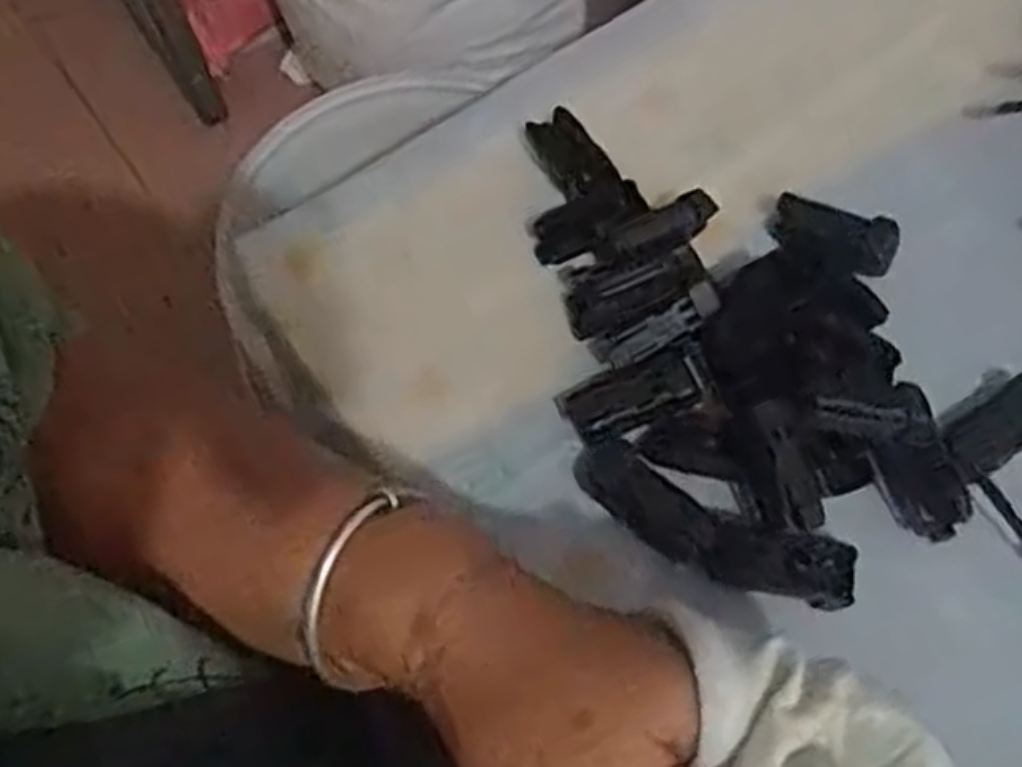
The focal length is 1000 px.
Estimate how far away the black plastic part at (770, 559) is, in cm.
33.1
